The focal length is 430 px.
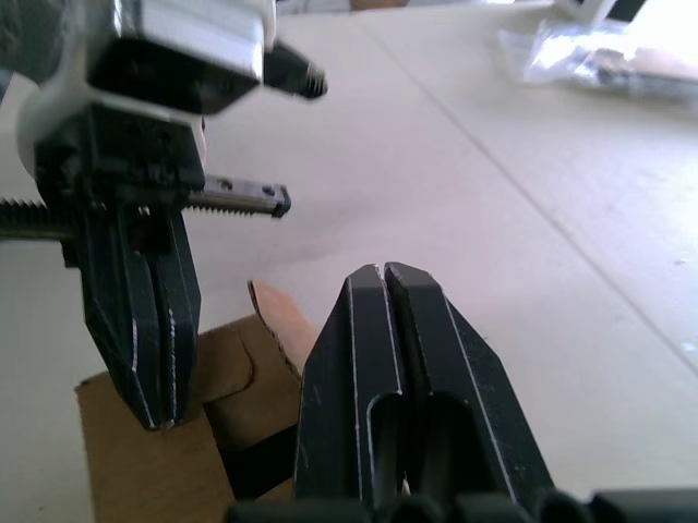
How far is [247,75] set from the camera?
120 mm

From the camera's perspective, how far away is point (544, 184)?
1.072 ft

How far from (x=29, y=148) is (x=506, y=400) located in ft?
0.522

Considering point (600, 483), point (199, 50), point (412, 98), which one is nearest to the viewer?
point (199, 50)

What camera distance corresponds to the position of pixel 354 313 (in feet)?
0.236

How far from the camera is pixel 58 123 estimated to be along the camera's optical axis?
0.134m

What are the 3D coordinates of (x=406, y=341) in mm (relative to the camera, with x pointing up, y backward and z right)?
(-13, -69, 9)

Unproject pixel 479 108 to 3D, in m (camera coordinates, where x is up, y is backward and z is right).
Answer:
(0.143, -0.401, 0.121)

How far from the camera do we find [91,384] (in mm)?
141

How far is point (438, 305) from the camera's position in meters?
0.073

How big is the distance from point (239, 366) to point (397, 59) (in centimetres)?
40.6

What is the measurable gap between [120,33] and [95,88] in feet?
0.106

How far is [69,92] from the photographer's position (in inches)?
5.07

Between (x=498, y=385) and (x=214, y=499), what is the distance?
0.311 feet

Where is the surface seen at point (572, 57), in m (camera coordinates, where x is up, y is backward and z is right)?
(0.211, -0.440, 0.231)

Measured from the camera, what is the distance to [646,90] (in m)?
0.402

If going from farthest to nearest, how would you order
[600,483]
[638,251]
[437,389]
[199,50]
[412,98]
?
[412,98]
[638,251]
[600,483]
[199,50]
[437,389]

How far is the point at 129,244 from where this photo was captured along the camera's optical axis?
13.1cm

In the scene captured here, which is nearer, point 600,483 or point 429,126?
point 600,483

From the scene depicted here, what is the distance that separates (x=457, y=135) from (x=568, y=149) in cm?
9.4

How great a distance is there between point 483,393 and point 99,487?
0.381 feet

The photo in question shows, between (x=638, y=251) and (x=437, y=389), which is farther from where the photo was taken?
(x=638, y=251)

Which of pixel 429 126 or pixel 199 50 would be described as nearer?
pixel 199 50
